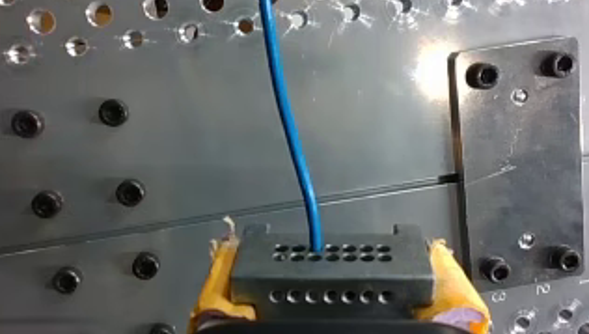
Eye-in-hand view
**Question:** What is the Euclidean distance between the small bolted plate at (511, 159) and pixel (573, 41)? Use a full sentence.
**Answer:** The small bolted plate at (511, 159) and pixel (573, 41) sit about 5.1 centimeters from each other.

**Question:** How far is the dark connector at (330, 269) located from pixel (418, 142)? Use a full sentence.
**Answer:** In the real scene, the dark connector at (330, 269) and pixel (418, 142) are separated by 12.4 centimeters, point to point.

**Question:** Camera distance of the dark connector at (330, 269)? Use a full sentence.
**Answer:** Measured from the camera, the dark connector at (330, 269) is 11.1 centimeters away.

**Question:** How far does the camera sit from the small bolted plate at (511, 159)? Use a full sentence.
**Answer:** Relative to the camera, the small bolted plate at (511, 159) sits at a depth of 22.4 centimeters.

